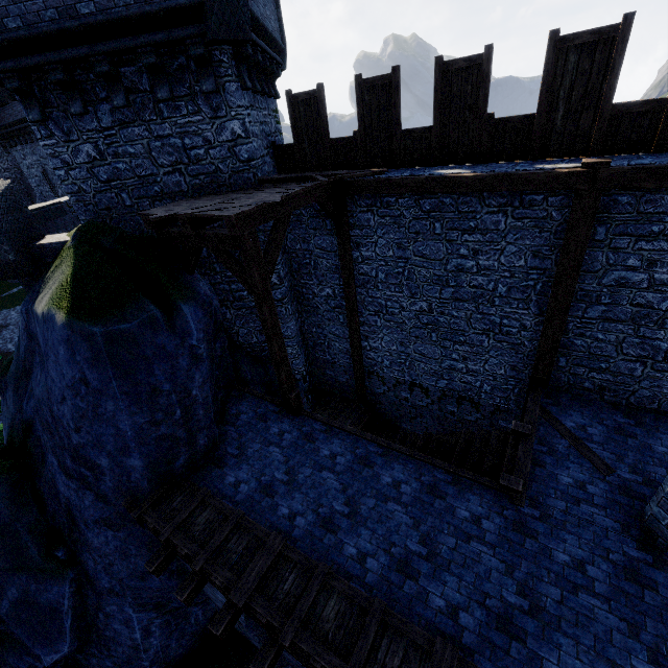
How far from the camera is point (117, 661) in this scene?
8680 millimetres

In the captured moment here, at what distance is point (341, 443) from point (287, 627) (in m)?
3.42

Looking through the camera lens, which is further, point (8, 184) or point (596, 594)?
point (8, 184)

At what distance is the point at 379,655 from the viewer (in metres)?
4.58

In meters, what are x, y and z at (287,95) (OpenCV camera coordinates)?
(-1.23, -6.33, 8.86)

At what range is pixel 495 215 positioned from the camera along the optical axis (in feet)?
22.7

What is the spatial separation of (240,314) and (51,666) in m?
11.1

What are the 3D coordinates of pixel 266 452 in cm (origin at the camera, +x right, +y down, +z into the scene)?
(-156, 275, 774)

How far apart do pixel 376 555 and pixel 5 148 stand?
4723cm

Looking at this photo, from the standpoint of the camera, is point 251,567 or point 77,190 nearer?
point 251,567

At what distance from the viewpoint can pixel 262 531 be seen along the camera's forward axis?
20.3ft

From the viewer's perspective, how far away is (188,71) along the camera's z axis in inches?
276

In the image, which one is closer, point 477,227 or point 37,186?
point 477,227

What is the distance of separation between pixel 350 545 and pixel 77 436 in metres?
6.17

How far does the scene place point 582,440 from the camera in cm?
694

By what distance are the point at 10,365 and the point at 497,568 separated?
41.8 feet

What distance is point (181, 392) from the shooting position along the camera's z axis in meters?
7.14

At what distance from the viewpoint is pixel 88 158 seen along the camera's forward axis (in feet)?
26.1

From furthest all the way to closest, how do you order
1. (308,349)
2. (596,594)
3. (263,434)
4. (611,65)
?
(308,349) → (263,434) → (611,65) → (596,594)

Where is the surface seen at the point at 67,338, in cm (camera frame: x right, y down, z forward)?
(-532, 9, 667)

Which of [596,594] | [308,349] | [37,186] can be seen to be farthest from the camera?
[37,186]

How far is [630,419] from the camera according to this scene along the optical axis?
23.7 ft

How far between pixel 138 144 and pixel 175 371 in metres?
5.37
